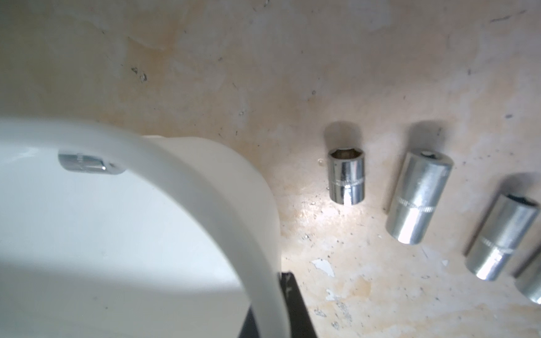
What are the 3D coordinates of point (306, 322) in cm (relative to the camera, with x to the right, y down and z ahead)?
(1.0, 4.2, 6.2)

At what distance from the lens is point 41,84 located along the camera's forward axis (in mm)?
147

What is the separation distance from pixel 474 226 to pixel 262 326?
0.140 meters

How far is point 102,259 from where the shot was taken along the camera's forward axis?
14.6cm

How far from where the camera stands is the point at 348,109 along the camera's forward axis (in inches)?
4.49

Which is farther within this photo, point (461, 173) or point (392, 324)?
point (392, 324)

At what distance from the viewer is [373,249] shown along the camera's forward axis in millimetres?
145

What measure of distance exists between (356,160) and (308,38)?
0.063m

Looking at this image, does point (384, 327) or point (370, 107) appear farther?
point (384, 327)

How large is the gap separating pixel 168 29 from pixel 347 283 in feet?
0.656

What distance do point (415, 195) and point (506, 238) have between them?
5.5 centimetres

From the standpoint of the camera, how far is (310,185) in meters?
0.136

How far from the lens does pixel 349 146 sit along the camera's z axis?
0.399 feet

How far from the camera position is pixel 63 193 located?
0.433ft

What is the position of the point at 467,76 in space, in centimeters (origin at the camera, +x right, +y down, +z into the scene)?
(9.4, -4.1, 9.8)

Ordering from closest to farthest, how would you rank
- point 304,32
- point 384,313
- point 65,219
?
point 304,32
point 65,219
point 384,313

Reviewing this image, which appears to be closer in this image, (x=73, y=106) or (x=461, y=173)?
(x=461, y=173)

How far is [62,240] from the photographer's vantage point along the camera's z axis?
143 millimetres

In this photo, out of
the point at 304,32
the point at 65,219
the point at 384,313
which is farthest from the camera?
the point at 384,313

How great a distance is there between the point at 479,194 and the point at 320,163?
0.089 metres

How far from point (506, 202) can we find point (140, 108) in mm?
218

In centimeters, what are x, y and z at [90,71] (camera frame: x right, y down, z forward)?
(-11.9, -6.0, 13.6)

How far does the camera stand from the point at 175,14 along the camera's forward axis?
4.45 inches
